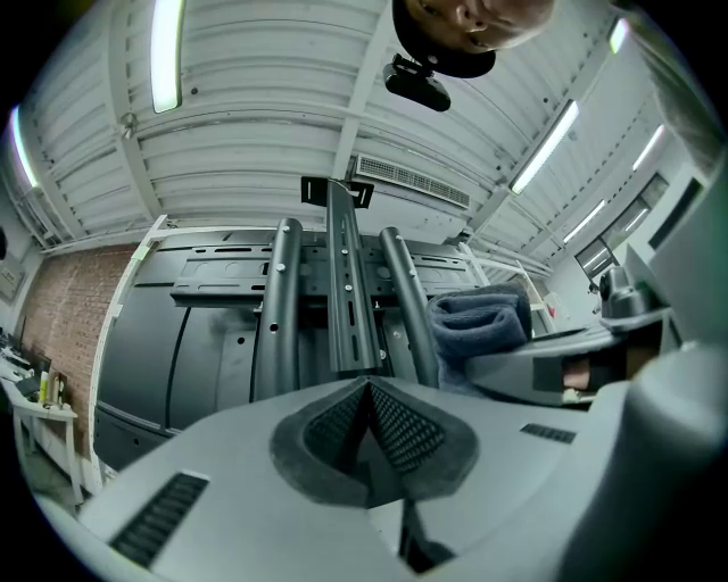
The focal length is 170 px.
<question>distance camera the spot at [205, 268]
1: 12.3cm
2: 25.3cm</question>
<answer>2</answer>
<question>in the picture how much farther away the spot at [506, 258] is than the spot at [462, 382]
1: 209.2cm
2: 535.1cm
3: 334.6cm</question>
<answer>1</answer>
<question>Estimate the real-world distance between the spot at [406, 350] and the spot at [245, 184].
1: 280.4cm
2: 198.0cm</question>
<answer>2</answer>
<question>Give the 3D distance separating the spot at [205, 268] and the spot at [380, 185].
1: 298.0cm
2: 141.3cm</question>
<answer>2</answer>
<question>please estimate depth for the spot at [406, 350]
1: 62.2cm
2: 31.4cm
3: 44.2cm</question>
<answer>2</answer>
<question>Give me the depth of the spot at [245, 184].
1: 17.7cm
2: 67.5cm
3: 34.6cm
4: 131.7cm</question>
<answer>4</answer>
